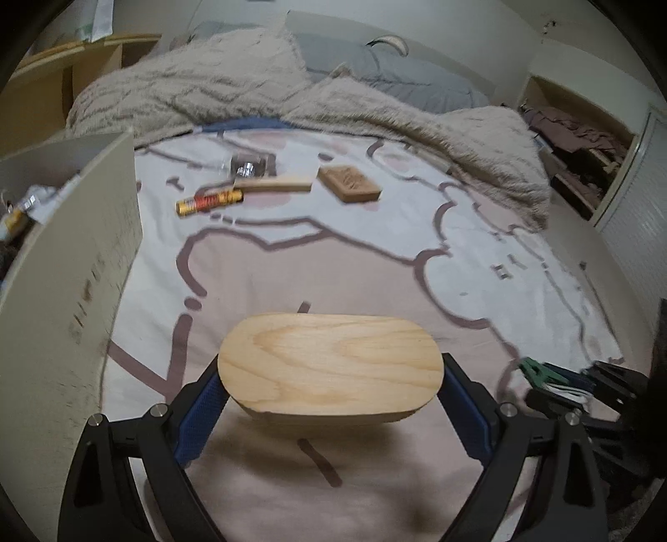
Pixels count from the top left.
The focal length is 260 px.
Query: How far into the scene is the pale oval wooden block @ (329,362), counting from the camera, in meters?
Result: ~0.094 metres.
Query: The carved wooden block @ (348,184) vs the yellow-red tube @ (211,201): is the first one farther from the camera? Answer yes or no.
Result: Yes.
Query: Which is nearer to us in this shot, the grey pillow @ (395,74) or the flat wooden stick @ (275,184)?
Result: The flat wooden stick.
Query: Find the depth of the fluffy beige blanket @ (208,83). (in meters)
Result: ~0.377 metres.
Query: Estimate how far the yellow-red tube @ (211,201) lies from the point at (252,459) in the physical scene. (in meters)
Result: ~0.250 metres.
